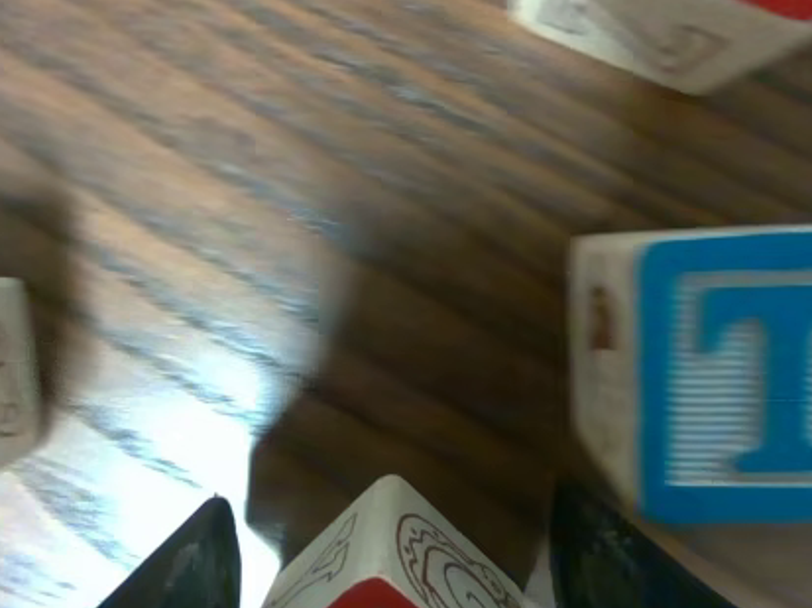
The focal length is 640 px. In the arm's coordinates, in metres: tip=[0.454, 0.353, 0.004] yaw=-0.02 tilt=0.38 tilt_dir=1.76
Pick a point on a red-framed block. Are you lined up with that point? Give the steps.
Red-framed block: pixel (382, 591)
Spot straight below the gripper: (373, 542)
Error right in the picture ≈ 0.004 m
Error up in the picture ≈ 0.005 m (as if seen from straight overhead; perspective puts the point's pixel below the landing spot)
Picture right, in the arm's axes = (cos(yaw), sin(yaw)) = (cos(-0.02), sin(-0.02)) = (1.000, -0.020)
Picture up, in the arm's axes = (-sin(yaw), cos(yaw)) = (0.020, 1.000)
Move = error right · picture right + error up · picture up = 0.004 · (1.000, -0.020) + 0.005 · (0.020, 1.000) = (0.004, 0.005) m
Goal = tip + move = (0.454, 0.353) + (0.004, 0.005) = (0.458, 0.358) m
Distance to move = √(0.004² + 0.005²) = 0.006 m
Lined up (within 0.02 m)? 0.006 < 0.02, so yes
